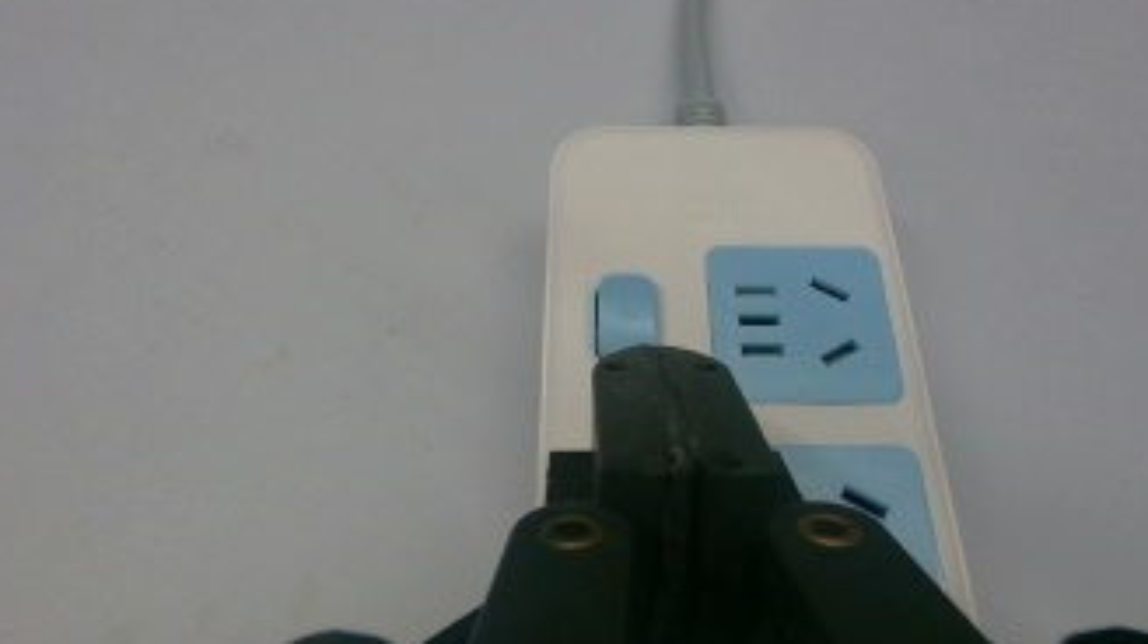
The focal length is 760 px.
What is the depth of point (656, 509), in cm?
7.7
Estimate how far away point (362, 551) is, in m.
0.153
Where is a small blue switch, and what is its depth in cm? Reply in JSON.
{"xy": [628, 313], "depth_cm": 14.2}
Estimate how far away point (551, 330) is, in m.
0.144
